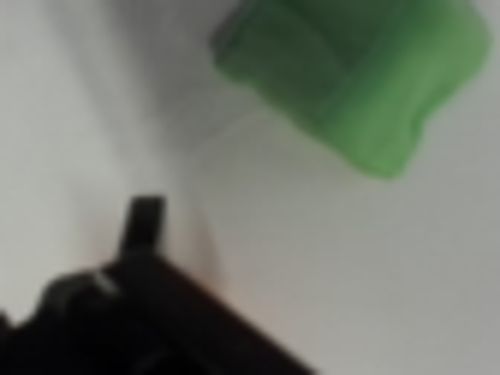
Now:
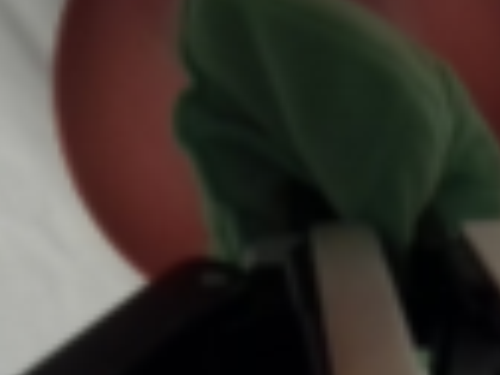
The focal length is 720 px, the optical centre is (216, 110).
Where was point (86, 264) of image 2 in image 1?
out of view
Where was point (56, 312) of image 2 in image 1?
out of view
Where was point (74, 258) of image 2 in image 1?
out of view
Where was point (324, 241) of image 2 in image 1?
on the gripper
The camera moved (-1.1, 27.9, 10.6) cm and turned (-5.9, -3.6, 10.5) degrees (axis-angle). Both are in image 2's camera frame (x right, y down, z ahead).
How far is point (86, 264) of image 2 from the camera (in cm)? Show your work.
Match in image 1: out of view, so can't triangulate
Depth by eye ≈ 31.3 cm
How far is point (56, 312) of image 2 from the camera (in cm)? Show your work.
Match in image 1: out of view, so can't triangulate
Depth by eye ≈ 31.9 cm
